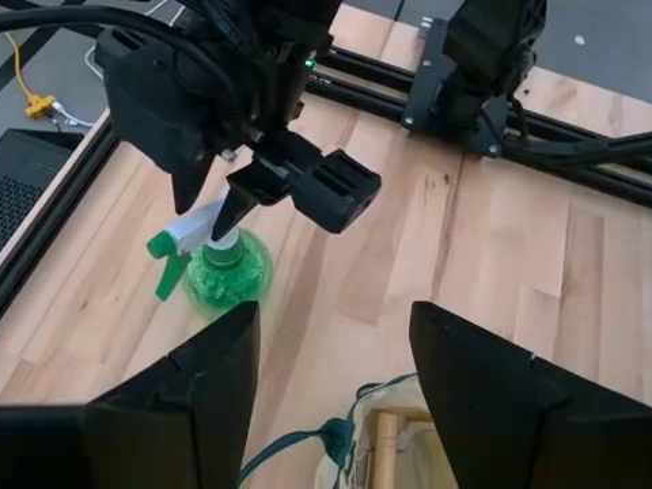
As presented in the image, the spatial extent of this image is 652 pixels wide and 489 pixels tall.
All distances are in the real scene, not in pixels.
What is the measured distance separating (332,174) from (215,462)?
7.20 inches

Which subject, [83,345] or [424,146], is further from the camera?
[424,146]

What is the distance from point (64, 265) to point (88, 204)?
0.073m

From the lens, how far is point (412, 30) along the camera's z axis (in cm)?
65.2

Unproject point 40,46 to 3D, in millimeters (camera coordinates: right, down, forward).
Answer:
(-1107, -765, 1624)

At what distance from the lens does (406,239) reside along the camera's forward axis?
49.8 centimetres

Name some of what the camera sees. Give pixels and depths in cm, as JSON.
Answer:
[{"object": "bottle", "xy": [216, 266], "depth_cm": 35.8}]

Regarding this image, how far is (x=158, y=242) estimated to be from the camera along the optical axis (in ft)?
0.910

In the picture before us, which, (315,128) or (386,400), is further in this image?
(315,128)

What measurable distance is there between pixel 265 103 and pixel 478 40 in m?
0.309

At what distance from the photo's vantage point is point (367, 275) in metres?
0.473

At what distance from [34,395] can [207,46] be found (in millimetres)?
344

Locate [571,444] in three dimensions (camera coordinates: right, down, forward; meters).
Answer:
(0.029, 0.024, 0.054)

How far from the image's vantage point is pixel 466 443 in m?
0.080

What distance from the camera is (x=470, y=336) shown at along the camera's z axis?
0.084m

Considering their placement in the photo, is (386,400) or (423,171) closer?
(386,400)

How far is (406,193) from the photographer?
52.5cm

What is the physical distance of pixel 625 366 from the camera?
47.2 centimetres
